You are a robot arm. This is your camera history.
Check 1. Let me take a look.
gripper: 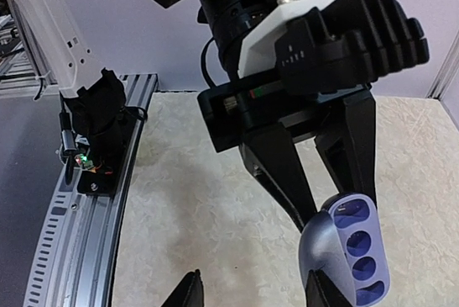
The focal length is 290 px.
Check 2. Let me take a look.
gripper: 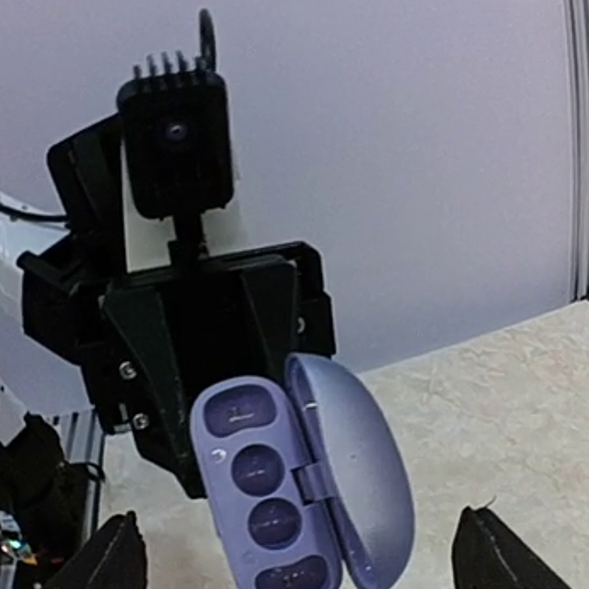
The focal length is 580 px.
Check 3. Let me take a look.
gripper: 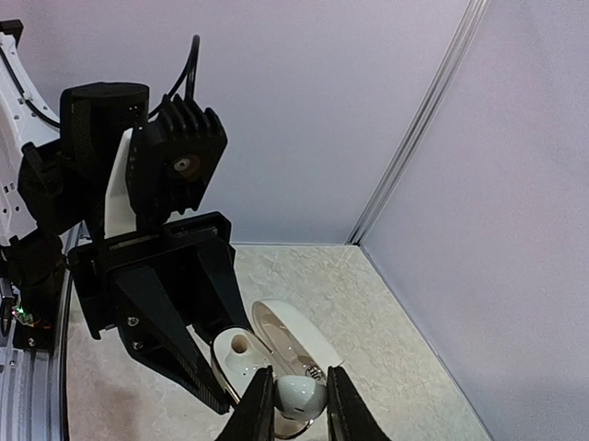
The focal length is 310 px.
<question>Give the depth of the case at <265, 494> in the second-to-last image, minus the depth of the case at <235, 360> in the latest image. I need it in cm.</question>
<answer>2.2</answer>
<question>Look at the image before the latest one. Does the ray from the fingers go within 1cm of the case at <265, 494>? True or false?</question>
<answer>false</answer>
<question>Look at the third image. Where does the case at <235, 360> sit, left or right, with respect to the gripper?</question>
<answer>left</answer>
